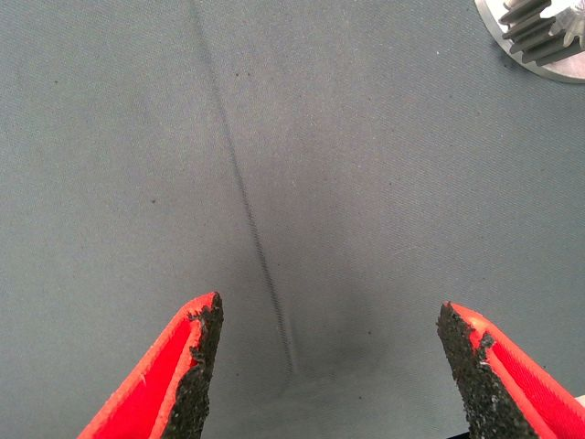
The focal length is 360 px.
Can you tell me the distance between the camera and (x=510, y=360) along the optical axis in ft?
0.24

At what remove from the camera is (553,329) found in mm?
203

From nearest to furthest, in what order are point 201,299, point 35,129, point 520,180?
point 201,299 < point 35,129 < point 520,180

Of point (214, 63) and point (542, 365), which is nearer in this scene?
point (214, 63)

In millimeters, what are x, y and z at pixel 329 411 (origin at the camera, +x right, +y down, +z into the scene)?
(17, 104, 195)

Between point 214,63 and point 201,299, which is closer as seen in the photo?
point 201,299

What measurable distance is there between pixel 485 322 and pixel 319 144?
116 mm

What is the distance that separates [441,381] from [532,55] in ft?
0.59

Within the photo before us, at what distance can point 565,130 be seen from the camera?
7.38 inches

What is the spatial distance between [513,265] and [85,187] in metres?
0.23

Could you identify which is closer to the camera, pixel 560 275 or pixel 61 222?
pixel 61 222

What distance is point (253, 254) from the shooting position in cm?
17.9

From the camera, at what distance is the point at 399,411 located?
0.20 meters

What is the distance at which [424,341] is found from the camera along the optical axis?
19.5cm

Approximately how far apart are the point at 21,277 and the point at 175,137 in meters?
0.10

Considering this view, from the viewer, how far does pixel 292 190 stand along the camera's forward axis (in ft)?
0.58

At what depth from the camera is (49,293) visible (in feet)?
0.56

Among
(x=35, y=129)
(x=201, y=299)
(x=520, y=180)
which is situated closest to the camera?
(x=201, y=299)

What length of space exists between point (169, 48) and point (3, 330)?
15.7 cm

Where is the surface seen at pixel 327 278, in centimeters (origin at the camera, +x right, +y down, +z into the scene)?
(1.5, 2.9, 18.5)

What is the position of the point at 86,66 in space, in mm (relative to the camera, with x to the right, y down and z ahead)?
(-96, -71, 159)

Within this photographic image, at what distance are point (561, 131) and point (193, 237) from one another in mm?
200

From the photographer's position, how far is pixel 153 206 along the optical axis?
0.17 meters
